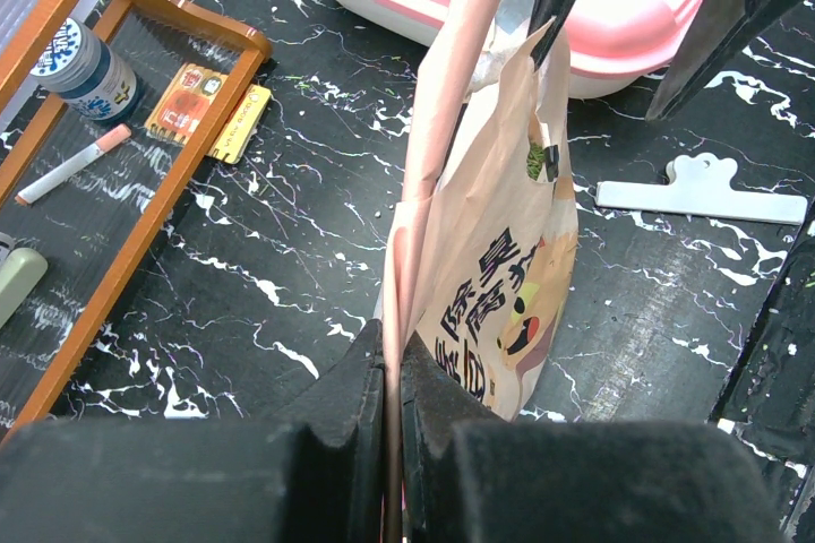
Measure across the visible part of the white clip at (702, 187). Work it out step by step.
Physical span ≈ 4.8 cm
Endpoints: (700, 215), (706, 153)
Span in pixels = √((706 − 700)² + (215 − 153)²) = 62 px
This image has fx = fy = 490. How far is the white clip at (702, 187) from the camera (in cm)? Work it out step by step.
Depth = focal length × physical span / span in pixels = 490 × 4.8 / 62 = 37.9 cm
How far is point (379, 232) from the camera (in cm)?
41.8
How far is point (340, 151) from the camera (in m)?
0.44
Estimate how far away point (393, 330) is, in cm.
11.0
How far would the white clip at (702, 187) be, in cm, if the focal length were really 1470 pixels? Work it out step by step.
Depth = focal length × physical span / span in pixels = 1470 × 4.8 / 62 = 113.8 cm
